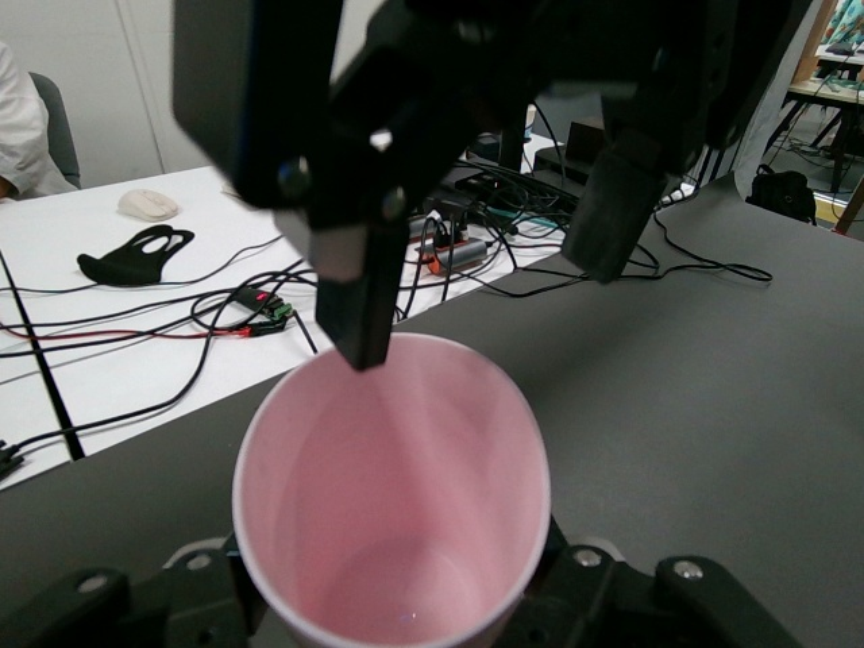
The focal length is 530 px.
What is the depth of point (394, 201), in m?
0.117
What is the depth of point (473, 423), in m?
0.134
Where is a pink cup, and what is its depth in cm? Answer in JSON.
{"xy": [392, 485], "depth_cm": 15.7}
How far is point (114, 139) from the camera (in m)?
1.865
